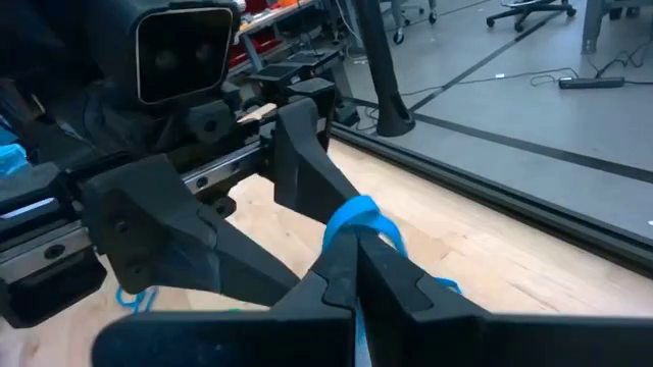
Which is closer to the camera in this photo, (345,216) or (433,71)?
(345,216)

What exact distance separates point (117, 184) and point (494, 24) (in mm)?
3720

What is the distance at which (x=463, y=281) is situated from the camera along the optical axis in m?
0.285

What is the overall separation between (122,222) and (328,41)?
3.959 m

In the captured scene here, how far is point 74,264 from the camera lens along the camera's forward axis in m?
0.135

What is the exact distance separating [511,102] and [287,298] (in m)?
2.296

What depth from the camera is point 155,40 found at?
4.96 inches

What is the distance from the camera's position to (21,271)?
0.114m

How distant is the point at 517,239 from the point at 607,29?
285.5 centimetres

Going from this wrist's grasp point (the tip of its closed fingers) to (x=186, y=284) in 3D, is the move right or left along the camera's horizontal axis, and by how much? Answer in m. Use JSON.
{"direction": "left", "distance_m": 0.069}

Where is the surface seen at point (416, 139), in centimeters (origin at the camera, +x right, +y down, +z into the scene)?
(53.8, -28.6, 201.8)

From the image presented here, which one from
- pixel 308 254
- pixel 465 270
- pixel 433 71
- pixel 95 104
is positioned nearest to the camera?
pixel 95 104

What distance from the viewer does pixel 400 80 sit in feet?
9.279

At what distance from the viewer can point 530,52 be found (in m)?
2.426

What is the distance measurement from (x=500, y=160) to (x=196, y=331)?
5.948 feet

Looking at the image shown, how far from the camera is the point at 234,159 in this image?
168mm

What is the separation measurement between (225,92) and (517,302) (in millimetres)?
259

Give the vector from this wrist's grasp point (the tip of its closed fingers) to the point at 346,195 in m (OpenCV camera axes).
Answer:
(-0.002, -0.014, 0.041)

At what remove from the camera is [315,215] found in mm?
171

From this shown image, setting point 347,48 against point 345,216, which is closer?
point 345,216

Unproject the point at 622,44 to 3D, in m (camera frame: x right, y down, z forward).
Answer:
(1.842, -0.888, 2.054)

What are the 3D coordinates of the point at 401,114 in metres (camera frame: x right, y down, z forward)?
(0.469, -0.458, 2.126)

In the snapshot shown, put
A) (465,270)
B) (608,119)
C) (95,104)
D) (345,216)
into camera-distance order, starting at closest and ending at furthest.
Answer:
(345,216) → (95,104) → (465,270) → (608,119)

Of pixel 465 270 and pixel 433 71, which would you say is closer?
pixel 465 270

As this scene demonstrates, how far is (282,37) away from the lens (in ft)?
11.504

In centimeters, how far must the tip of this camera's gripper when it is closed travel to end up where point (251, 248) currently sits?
3.9

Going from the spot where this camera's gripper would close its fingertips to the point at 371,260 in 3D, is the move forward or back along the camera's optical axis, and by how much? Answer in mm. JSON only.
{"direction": "back", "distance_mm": 27}
